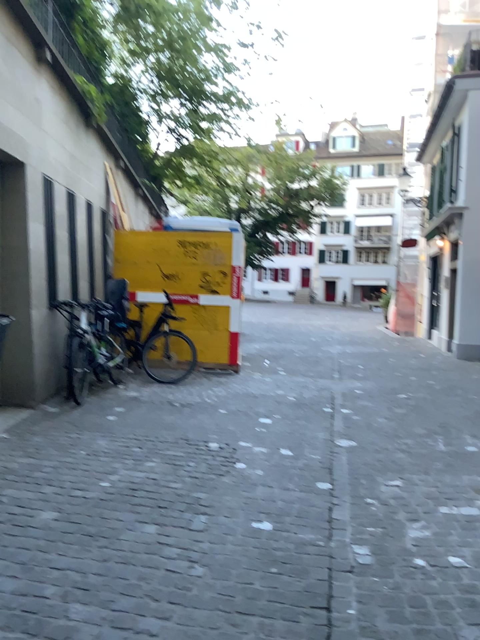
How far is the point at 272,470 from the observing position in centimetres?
374

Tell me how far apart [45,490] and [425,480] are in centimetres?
245

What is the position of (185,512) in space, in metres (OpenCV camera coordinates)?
(-0.30, 1.11, 2.96)

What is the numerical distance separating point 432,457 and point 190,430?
1.98 meters

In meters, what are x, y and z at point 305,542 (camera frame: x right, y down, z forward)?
(0.34, 1.17, 2.71)

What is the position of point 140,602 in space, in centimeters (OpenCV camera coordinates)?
(-40, 116, 213)

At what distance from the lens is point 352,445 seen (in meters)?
4.37

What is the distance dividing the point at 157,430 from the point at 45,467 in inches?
46.0

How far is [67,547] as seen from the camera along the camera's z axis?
2.50 meters

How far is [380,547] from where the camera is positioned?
8.79ft

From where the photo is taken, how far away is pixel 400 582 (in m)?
2.35

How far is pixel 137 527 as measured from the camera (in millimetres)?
2746

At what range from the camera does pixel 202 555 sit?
252 cm

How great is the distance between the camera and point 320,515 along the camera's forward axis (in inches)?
120

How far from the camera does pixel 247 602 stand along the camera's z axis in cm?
219
